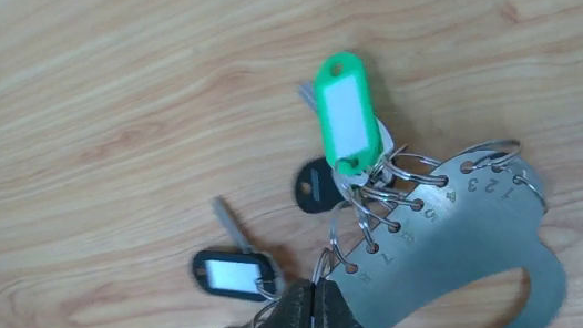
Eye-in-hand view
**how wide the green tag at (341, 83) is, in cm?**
1.9 centimeters

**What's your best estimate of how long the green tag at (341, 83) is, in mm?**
45 millimeters

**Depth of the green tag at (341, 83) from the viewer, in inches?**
6.8 inches

